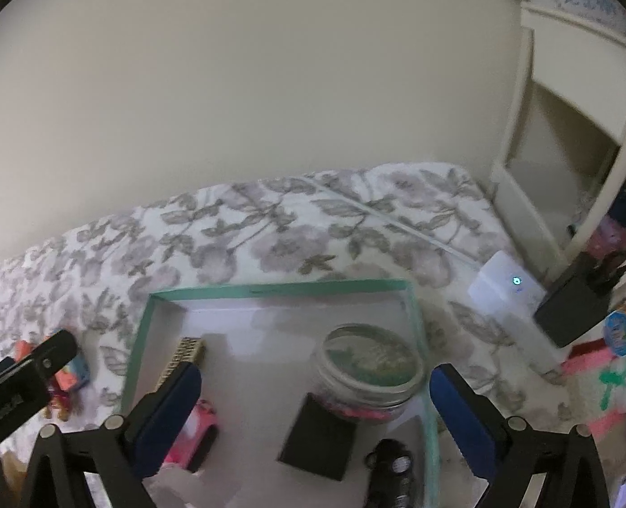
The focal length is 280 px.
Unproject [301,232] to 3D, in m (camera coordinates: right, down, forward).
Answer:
(-0.012, -0.022, 0.290)

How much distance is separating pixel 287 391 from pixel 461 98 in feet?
1.33

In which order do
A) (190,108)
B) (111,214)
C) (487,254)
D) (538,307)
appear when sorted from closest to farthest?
(538,307), (487,254), (190,108), (111,214)

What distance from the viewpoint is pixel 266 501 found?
0.431 ft

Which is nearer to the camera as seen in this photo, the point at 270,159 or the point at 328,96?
the point at 328,96

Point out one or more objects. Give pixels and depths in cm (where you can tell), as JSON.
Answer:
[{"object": "glass jar", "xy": [371, 371]}, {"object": "tray", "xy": [276, 289], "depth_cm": 22.0}, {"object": "black square box", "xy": [319, 438], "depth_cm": 13.9}, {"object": "black toy car", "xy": [386, 490], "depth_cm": 11.3}]

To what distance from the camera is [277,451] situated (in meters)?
0.16

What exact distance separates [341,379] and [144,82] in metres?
0.40

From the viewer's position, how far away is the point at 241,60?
26.5 centimetres

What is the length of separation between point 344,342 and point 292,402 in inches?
2.58

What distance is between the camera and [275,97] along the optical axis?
0.30 meters

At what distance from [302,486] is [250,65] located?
0.41m

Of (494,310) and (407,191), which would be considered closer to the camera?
(494,310)

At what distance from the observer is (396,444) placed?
132mm

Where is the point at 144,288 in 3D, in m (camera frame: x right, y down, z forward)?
(-0.188, 0.034, 0.267)

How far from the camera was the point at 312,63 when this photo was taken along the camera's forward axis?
0.28 metres

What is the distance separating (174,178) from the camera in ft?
1.20

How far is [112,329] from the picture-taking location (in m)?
0.24
